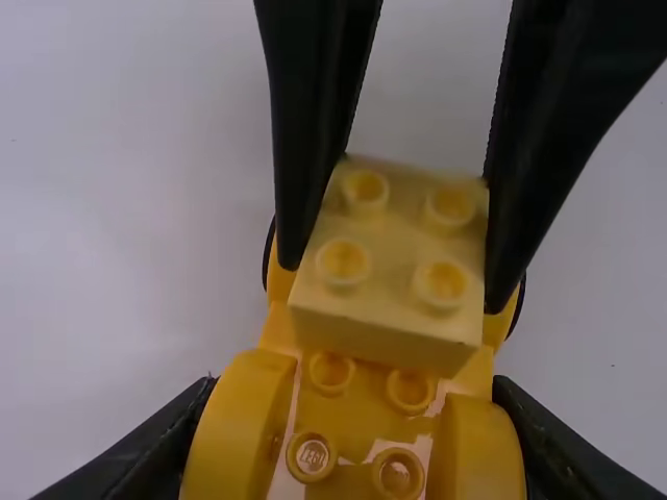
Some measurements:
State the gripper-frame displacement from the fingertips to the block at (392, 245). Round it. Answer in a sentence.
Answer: Seen from the gripper's frame, the fingertips reach the block at (392, 245) by moving 1 centimeter to the right, 4 centimeters up and 0 centimeters back.
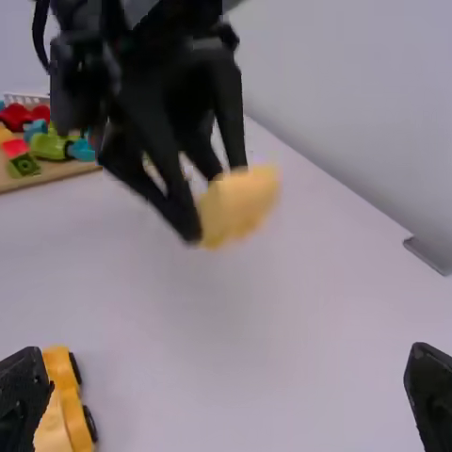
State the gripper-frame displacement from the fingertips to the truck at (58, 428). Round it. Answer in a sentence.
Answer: Seen from the gripper's frame, the fingertips reach the truck at (58, 428) by moving 11 centimeters to the left, 14 centimeters down and 8 centimeters forward.
